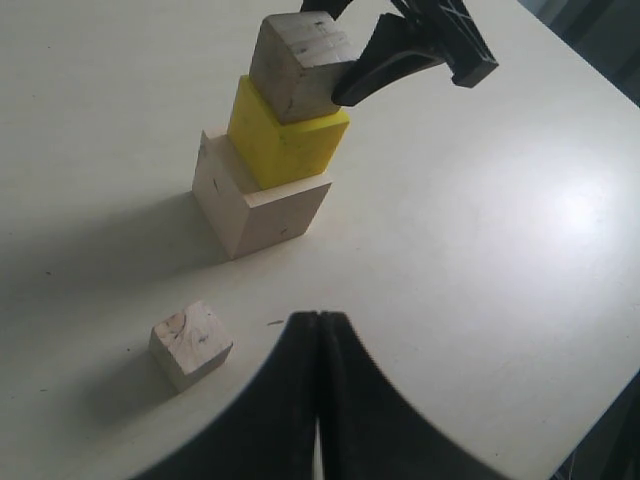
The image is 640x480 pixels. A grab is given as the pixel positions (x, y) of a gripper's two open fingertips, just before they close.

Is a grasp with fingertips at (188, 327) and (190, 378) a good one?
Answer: No

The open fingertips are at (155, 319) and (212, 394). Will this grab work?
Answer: Yes

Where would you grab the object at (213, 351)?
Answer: [[142, 387], [229, 318]]

